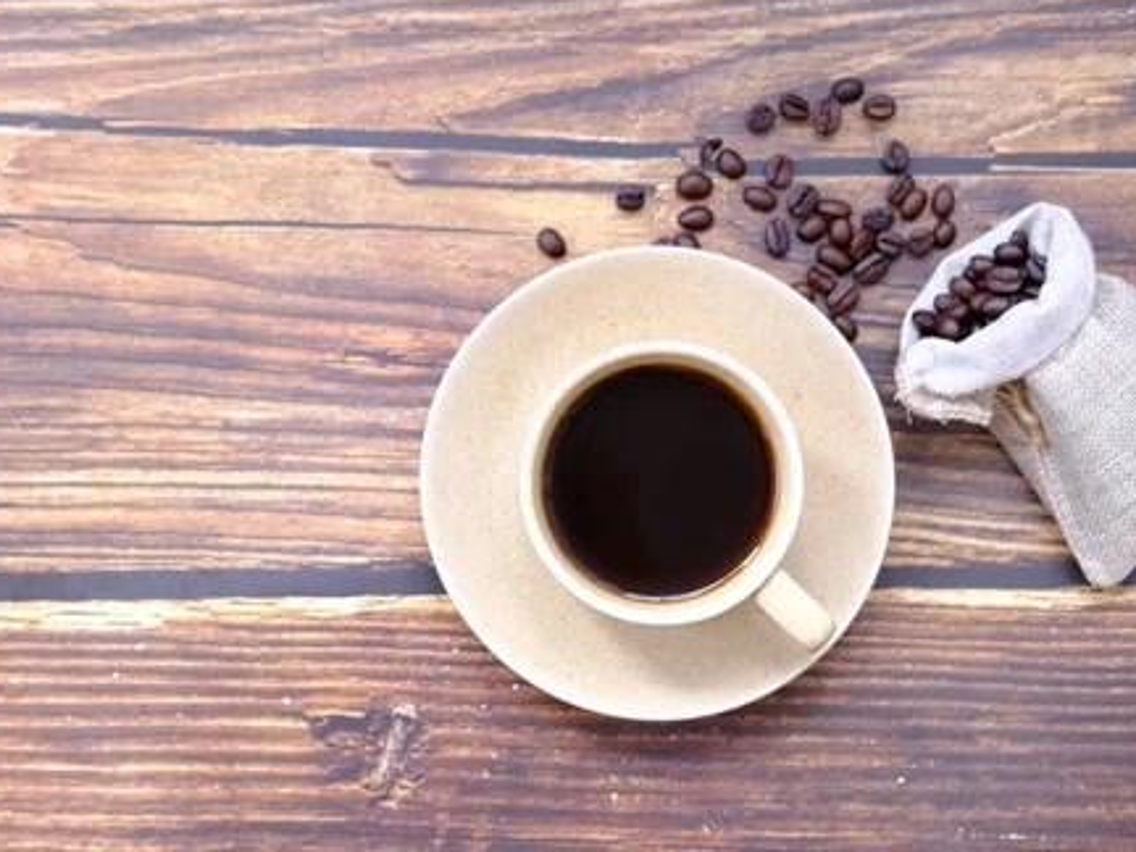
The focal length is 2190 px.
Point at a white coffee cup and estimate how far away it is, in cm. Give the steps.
Position in the image: (771, 537)
Opposite edges: (561, 382), (827, 642)
Size in pixels = sqrt((827 - 561)^2 + (642 - 382)^2) = 372 px
Actual size: about 11.2 cm
Distance from the camera = focal length * actual size / size in pixels = 2190 * 11.2 / 372 = 65.9 cm
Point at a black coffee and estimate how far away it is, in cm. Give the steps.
Position in the image: (658, 482)
Opposite edges: (650, 366), (666, 598)
Size in pixels = sqrt((666 - 650)^2 + (598 - 366)^2) = 233 px
Actual size: about 7.3 cm
Distance from the camera = focal length * actual size / size in pixels = 2190 * 7.3 / 233 = 68.6 cm
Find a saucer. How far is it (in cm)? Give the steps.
Position in the image: (500, 437)
Opposite edges: (506, 663), (790, 290)
Size in pixels = sqrt((790 - 506)^2 + (663 - 290)^2) = 469 px
Actual size: about 14.7 cm
Distance from the camera = focal length * actual size / size in pixels = 2190 * 14.7 / 469 = 68.6 cm
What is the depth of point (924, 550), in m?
0.717
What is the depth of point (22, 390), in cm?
73.2
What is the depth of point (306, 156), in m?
0.733
